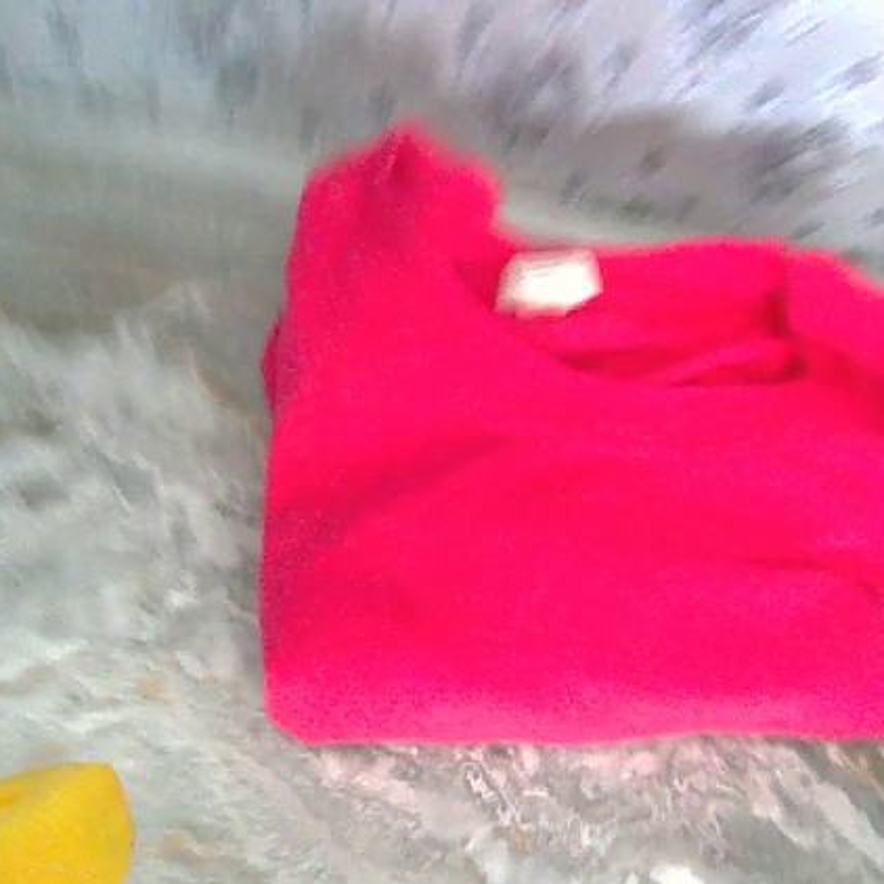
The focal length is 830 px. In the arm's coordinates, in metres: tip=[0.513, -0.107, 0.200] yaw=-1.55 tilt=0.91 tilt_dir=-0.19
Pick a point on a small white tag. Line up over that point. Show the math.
Small white tag: pixel (547, 279)
Where the gripper would land: (392, 860)
Error right in the image ~ 0.033 m
Error up in the image ~ 0.172 m
Image right, in the arm's axes = (cos(yaw), sin(yaw)) = (cos(-1.55), sin(-1.55)) = (0.021, -1.000)
Image up, in the arm's axes = (-sin(yaw), cos(yaw)) = (1.000, 0.021)
Move = error right * image right + error up * image up = 0.033 * (0.021, -1.000) + 0.172 * (1.000, 0.021) = (0.173, -0.029) m
Goal = tip + move = (0.513, -0.107) + (0.173, -0.029) = (0.686, -0.136) m
Length of the move = sqrt(0.173**2 + (-0.029)**2) = 0.175 m
Lined up to begin with (within 0.02 m)? 0.175 >= 0.02, so no
